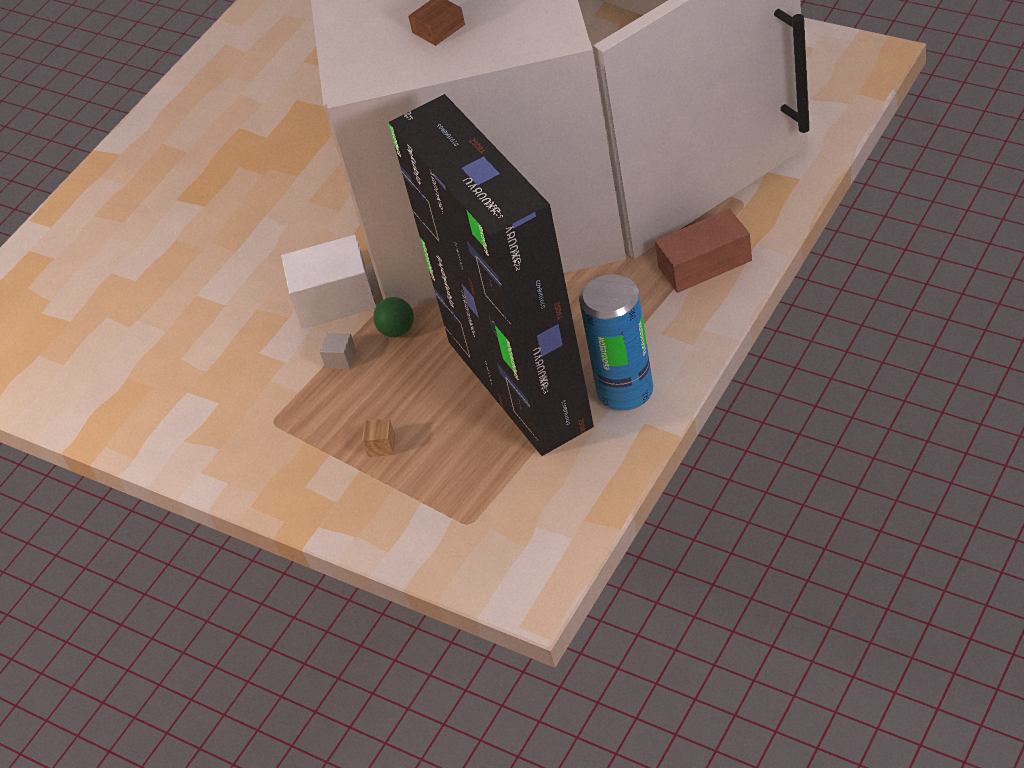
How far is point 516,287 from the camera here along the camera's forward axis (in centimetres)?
151.4

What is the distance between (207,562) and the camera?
8.203 ft

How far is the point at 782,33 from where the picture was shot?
1.754m

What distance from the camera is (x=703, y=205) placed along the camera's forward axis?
6.012 ft

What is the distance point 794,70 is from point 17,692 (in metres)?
1.321

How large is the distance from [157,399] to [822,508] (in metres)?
0.974

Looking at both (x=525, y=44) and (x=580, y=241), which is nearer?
(x=525, y=44)

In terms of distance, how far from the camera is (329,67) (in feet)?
5.470

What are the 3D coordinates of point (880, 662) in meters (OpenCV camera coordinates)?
(0.450, 0.340, 2.232)

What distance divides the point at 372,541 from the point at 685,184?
0.475m

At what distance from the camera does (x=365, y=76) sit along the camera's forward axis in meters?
1.650

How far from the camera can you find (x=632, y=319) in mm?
1606

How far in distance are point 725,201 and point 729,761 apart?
2.342 ft

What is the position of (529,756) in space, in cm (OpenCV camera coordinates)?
(2.1, 45.3, 222.4)

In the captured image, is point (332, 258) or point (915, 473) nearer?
point (332, 258)

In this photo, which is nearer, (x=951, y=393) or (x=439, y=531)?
(x=439, y=531)

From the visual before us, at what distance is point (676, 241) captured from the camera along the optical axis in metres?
1.771
